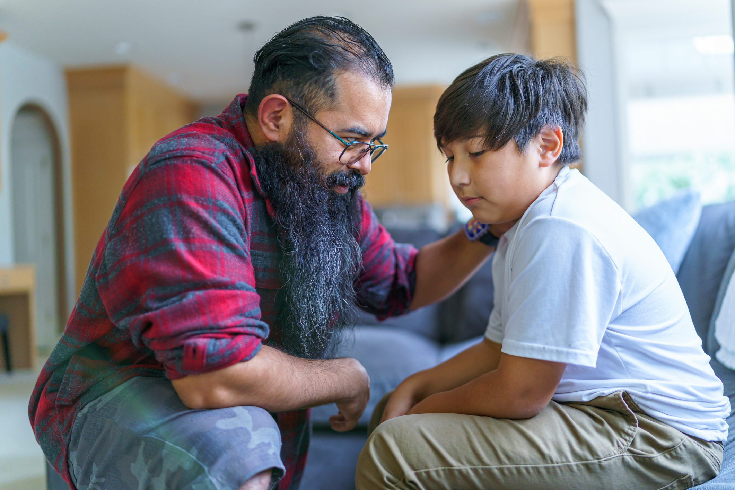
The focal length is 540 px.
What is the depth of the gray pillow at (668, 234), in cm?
159.2
